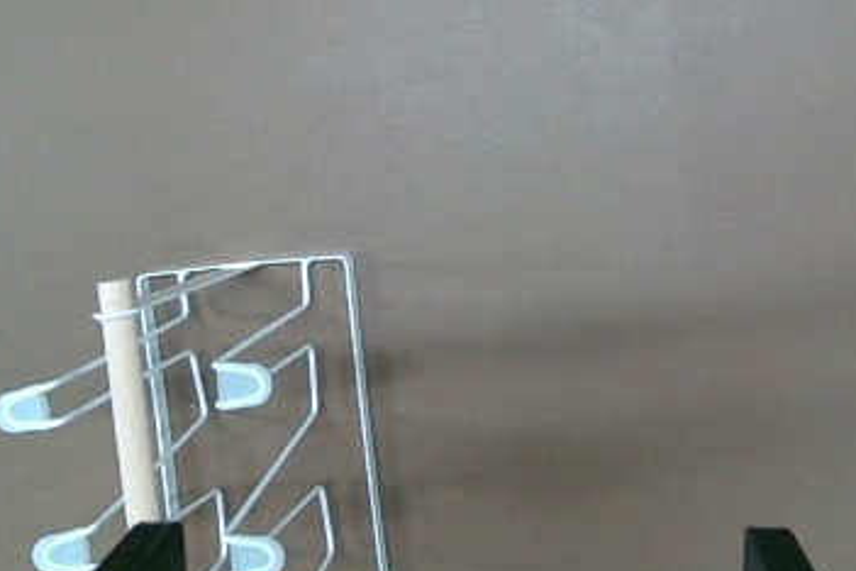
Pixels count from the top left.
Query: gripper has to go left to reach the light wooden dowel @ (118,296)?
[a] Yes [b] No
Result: a
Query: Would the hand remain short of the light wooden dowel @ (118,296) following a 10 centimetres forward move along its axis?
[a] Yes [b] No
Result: a
